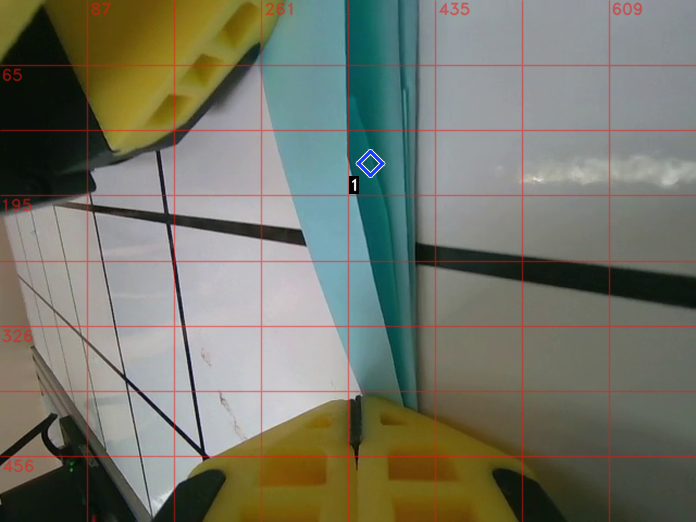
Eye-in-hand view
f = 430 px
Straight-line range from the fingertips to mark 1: 0.05m.
